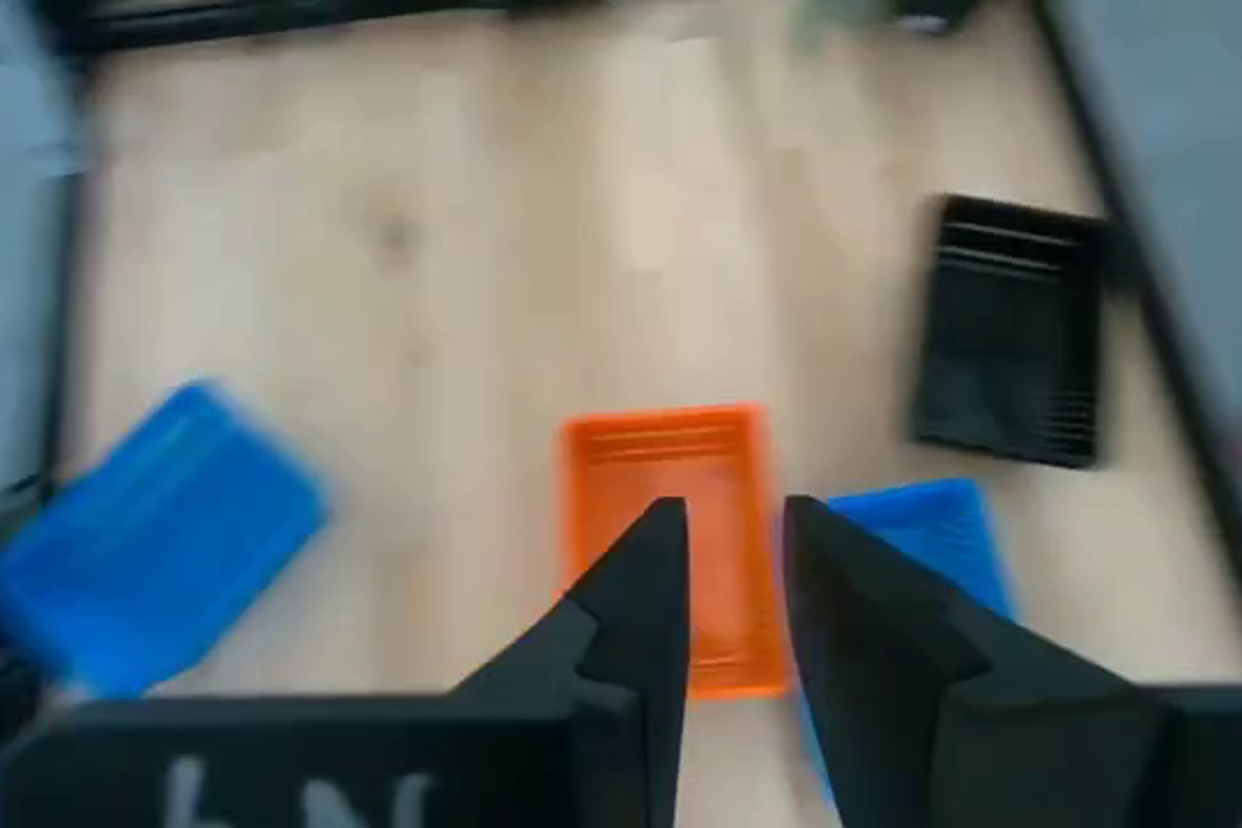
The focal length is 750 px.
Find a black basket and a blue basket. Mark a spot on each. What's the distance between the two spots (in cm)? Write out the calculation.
Black basket: at (1013, 309), depth: about 49.3 cm
Blue basket: at (118, 587), depth: about 45.8 cm
Offset across the image: about 59.8 cm
Depth offset = 49.3 - 45.8 = 3.5 cm
Total distance = sqrt(offset across the image^2 + depth offset^2) = sqrt(59.8^2 + 3.5^2) = 59.9 cm
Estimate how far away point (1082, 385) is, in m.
0.445
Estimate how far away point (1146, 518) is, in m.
0.467
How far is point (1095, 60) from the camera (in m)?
0.566
